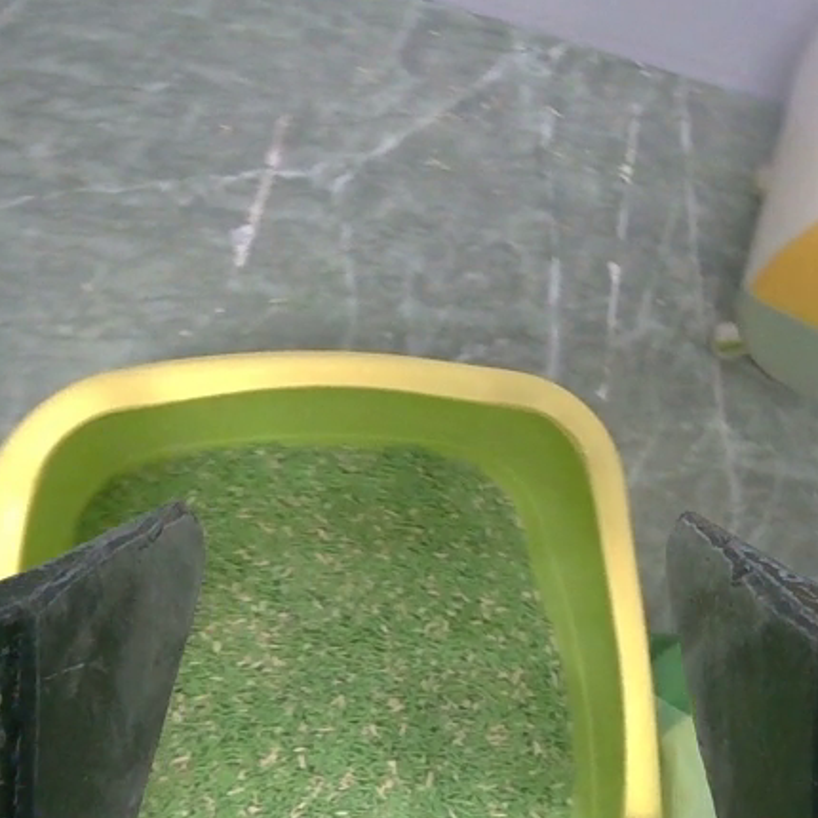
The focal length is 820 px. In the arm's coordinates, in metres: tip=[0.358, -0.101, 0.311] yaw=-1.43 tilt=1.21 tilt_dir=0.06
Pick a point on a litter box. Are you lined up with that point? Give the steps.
Litter box: pixel (139, 415)
Spot straight below the gripper: (322, 629)
Offset right in the picture ≈ -0.080 m
Offset up in the picture ≈ 0.066 m
Picture right, in the arm's axes = (cos(yaw), sin(yaw)) = (cos(-1.43), sin(-1.43)) = (0.140, -0.990)
Picture up, in the arm's axes = (-sin(yaw), cos(yaw)) = (0.990, 0.140)
Move = offset right * picture right + offset up * picture up = -0.080 * (0.140, -0.990) + 0.066 * (0.990, 0.140) = (0.054, 0.088) m
New position = tip + move = (0.358, -0.101) + (0.054, 0.088) = (0.412, -0.013) m
Length of the move = sqrt(0.054^2 + 0.088^2) = 0.103 m
Lined up (within 0.02 m)? 0.103 >= 0.02, so no
